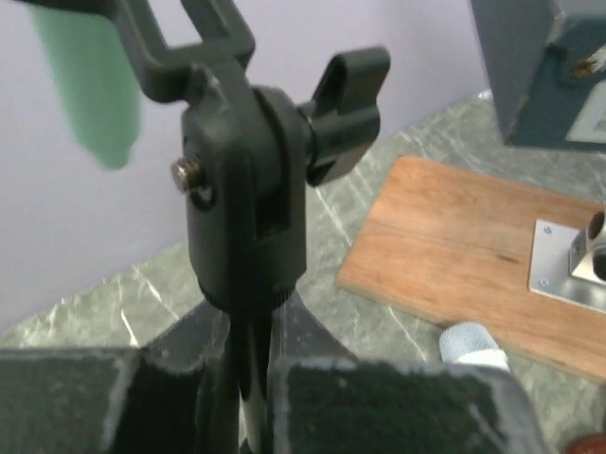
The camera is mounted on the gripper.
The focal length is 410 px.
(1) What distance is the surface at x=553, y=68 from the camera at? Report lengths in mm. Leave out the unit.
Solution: 115
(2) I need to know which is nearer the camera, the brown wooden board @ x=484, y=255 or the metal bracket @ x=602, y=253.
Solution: metal bracket
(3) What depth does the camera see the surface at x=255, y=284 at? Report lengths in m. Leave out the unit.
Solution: 0.079
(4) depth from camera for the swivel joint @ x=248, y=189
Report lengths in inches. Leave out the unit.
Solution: 2.6
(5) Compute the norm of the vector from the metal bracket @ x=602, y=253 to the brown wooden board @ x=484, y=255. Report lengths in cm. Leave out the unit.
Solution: 9.6
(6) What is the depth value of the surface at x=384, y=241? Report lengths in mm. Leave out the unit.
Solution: 442
